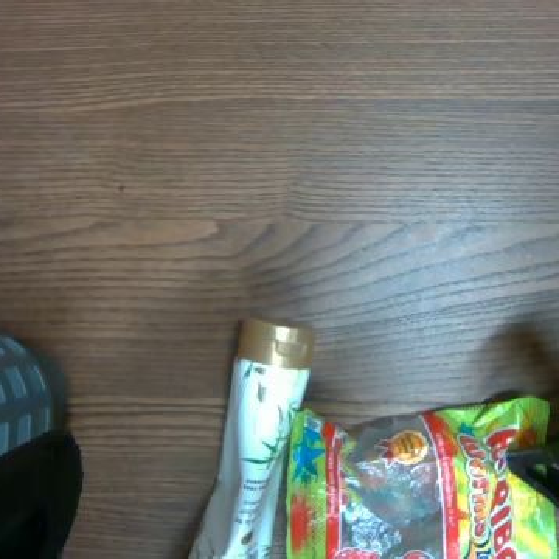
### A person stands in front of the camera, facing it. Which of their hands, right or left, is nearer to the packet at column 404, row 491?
left

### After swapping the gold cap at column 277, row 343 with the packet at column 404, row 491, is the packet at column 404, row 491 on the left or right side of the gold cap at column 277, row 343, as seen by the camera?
left

